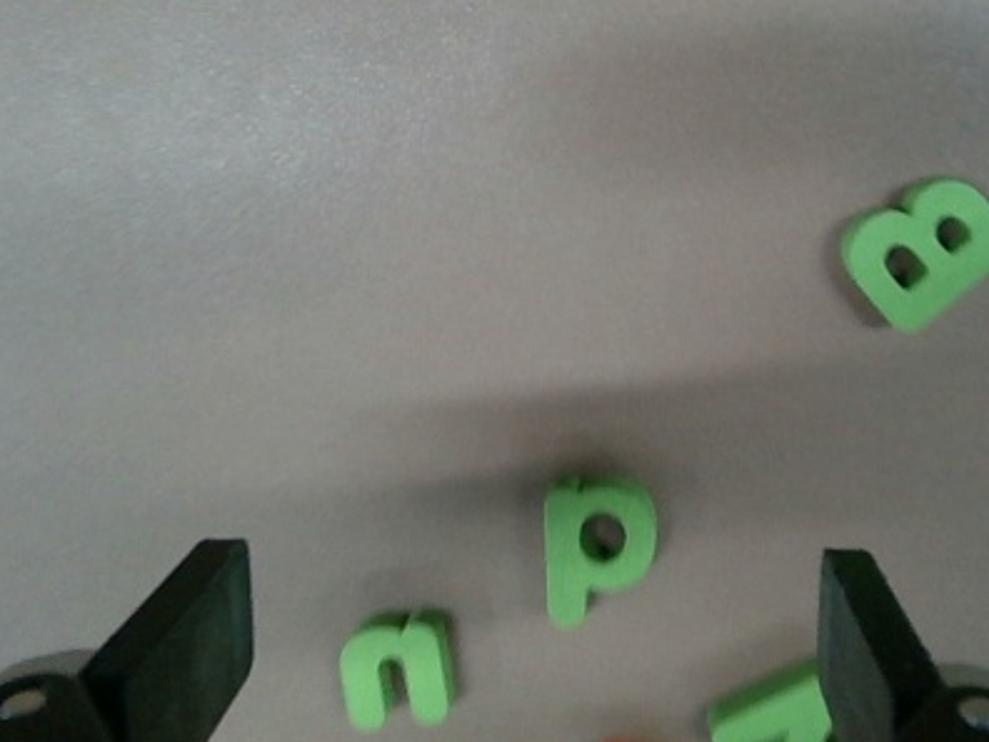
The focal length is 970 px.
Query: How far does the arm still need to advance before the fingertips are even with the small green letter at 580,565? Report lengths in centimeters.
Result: Something like 4.8 cm.
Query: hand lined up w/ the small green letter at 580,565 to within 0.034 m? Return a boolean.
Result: true
